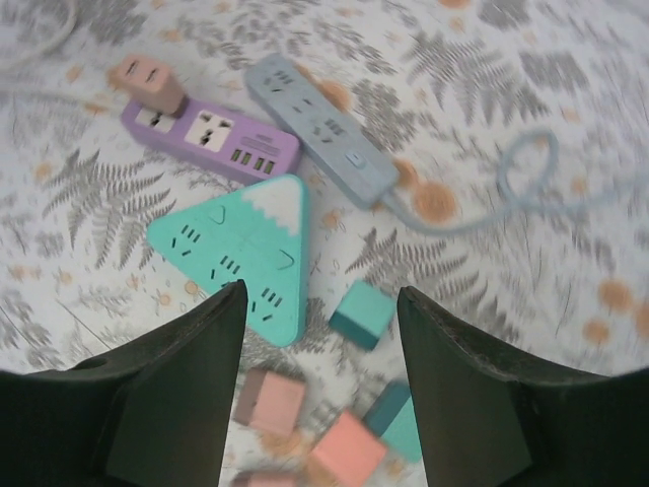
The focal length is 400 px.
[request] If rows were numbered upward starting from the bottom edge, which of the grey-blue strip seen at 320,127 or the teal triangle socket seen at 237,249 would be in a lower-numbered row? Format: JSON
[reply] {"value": "the teal triangle socket"}
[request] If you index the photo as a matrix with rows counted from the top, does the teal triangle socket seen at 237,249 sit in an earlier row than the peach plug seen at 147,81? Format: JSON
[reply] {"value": "no"}
